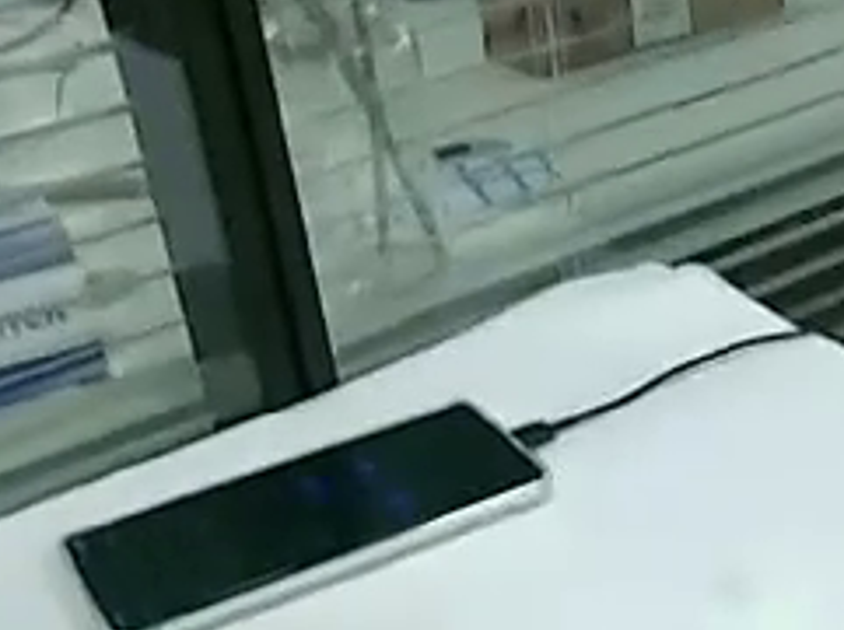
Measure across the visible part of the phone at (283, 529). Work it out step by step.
Actual size: about 16.4 cm
Endpoints: (90, 597), (523, 447)
Apparent size = sqrt((523 - 90)^2 + (597 - 447)^2) = 458 px
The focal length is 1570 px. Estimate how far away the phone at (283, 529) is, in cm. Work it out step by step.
Distance from the camera = focal length * actual size / apparent size = 1570 * 16.4 / 458 = 56.2 cm
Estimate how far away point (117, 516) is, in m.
0.59
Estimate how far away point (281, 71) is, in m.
0.69
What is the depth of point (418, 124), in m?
0.74
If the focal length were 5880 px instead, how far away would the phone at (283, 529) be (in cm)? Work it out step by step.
Distance from the camera = focal length * actual size / apparent size = 5880 * 16.4 / 458 = 210.6 cm
